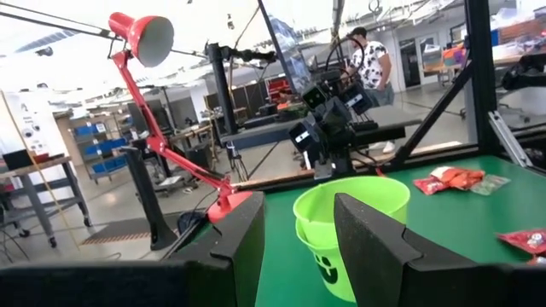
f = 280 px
In the depth comparison of the spot at pixel (60, 185) and the spot at pixel (175, 107), the closer one is the spot at pixel (60, 185).
In the depth comparison of the spot at pixel (478, 256) and the spot at pixel (523, 59), the closer one is the spot at pixel (478, 256).
In the depth comparison of the spot at pixel (442, 250) and the spot at pixel (28, 261), the closer one is the spot at pixel (442, 250).
In the real scene, the spot at pixel (523, 59) and the spot at pixel (442, 250) are separated by 111.5 cm, point to point.
The depth at the spot at pixel (361, 292) is 8.1 cm.
The 3D distance between the spot at pixel (60, 185) and the spot at pixel (175, 107) comes to 229.5 cm.
The estimated distance from the spot at pixel (478, 256) to the spot at pixel (361, 292) is 37.5 cm.
